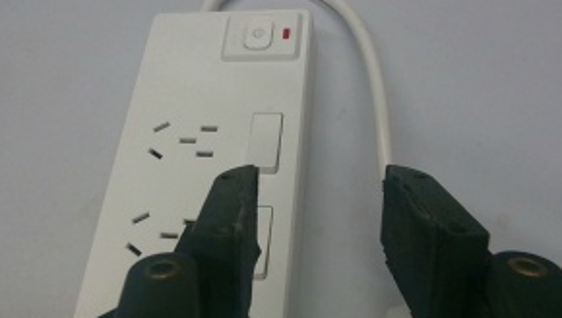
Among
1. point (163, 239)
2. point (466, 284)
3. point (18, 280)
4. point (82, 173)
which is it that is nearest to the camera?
point (466, 284)

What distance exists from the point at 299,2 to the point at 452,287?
0.684 ft

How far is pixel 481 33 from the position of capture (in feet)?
0.729

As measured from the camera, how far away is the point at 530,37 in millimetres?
217

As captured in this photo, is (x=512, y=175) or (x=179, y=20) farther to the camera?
(x=179, y=20)

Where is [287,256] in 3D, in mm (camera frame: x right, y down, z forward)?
(3, 38, 162)

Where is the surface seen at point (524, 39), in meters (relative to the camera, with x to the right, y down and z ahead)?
(0.125, -0.061, 0.217)

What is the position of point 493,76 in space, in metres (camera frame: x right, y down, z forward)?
(0.106, -0.041, 0.211)

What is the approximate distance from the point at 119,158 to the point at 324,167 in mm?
95

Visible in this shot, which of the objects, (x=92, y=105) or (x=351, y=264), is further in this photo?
(x=92, y=105)

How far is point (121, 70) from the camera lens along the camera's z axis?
24.6 centimetres

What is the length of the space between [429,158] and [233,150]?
9.1 centimetres

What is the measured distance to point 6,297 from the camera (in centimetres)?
19.7

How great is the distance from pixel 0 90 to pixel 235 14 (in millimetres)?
152

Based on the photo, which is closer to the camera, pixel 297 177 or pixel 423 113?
pixel 297 177

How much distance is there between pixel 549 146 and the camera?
0.191 metres

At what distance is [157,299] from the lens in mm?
63

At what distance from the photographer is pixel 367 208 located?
191 millimetres

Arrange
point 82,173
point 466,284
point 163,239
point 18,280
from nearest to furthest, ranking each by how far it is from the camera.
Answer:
point 466,284 < point 163,239 < point 18,280 < point 82,173

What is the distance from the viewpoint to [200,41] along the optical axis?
0.704ft

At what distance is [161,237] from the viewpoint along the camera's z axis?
0.173 metres

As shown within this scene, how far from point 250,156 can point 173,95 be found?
52mm

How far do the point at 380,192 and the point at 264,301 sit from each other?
7.4 centimetres
